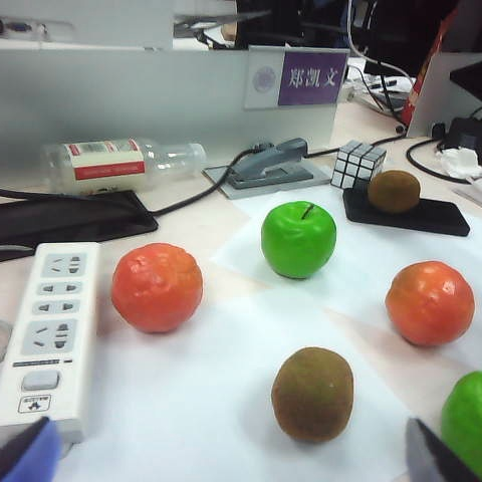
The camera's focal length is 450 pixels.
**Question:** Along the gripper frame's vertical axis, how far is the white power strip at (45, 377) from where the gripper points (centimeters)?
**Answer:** Move the gripper 14.7 centimeters down.

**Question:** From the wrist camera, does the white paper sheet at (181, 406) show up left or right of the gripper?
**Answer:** Easy: left.

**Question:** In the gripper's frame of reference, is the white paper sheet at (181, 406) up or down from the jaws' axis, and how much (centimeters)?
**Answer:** It's 19.4 centimeters down in the gripper's frame.

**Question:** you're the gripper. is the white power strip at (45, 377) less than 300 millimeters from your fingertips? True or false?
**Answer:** true

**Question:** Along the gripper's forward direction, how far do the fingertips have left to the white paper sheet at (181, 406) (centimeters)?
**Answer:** I'd say 17.5 centimeters.

